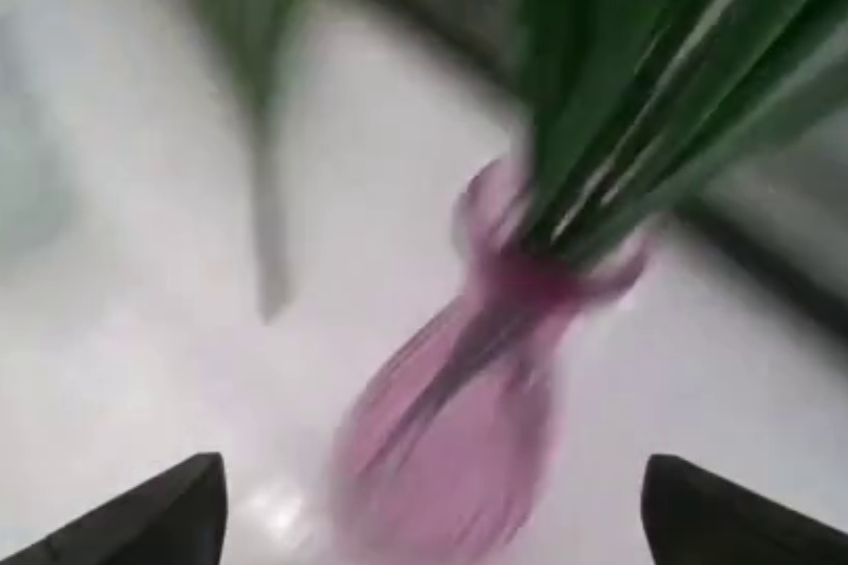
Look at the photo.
How far is the vase at pixel (442, 444) from me, looking through this camera? Give it in cm.
Answer:
25.9 cm
Relative to my gripper, is the vase at pixel (442, 444) on the left or the right?
Answer:
Right
